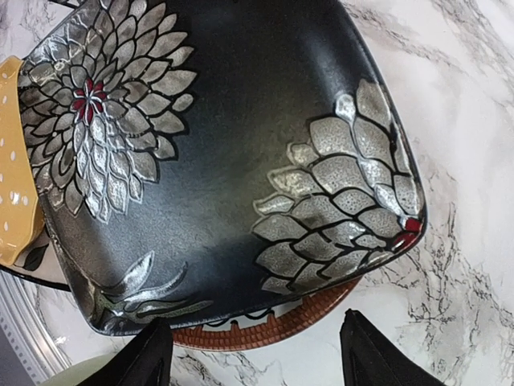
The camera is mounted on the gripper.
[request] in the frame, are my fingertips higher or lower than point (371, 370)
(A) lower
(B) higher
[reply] B
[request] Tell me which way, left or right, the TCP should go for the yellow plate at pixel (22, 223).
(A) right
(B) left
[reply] B
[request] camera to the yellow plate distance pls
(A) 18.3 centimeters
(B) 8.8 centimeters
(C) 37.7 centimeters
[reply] A
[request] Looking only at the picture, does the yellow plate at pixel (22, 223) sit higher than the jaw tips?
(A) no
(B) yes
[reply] B
